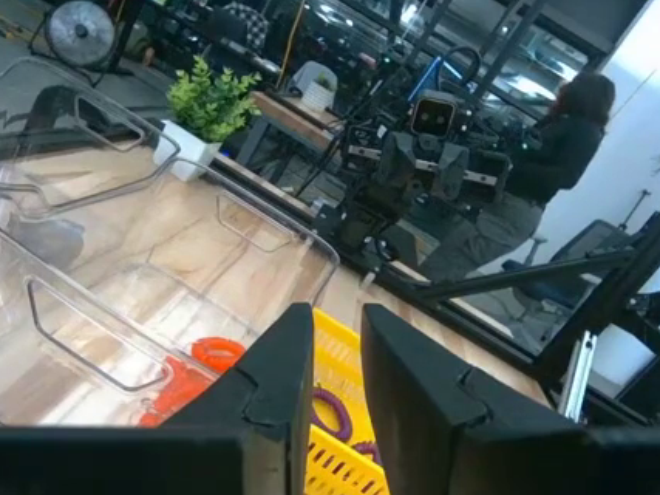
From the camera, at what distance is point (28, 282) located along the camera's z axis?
8.40 inches

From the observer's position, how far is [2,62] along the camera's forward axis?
3340 mm

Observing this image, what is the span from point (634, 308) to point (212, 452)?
1.068m

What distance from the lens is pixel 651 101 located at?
3984mm

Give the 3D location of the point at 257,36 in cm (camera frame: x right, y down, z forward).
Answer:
(-67.3, -193.8, 452.4)

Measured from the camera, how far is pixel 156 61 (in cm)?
480.9

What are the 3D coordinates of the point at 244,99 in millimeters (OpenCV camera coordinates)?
(-120, -206, 688)

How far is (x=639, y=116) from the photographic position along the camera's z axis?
13.189 feet

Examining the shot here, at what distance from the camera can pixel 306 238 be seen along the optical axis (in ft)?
2.503

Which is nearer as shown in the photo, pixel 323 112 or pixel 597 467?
pixel 597 467

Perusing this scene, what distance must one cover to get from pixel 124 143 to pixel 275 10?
4.286m

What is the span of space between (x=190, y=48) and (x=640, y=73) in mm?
3842

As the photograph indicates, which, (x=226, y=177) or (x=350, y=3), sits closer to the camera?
(x=226, y=177)

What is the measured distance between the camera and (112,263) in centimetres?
43.1

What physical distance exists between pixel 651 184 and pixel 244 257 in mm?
4383

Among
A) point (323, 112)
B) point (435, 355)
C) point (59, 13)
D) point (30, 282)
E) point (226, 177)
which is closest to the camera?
point (435, 355)

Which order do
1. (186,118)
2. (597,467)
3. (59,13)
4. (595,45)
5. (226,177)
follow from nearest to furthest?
(597,467)
(186,118)
(226,177)
(59,13)
(595,45)

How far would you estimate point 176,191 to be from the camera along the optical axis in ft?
2.153

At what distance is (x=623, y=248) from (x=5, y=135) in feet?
2.583

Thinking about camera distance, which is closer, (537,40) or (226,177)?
(226,177)

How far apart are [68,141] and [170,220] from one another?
0.571 feet

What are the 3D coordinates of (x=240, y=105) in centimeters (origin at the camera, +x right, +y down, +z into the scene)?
(-12.5, -19.6, 68.3)

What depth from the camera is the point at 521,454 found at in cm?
4.8
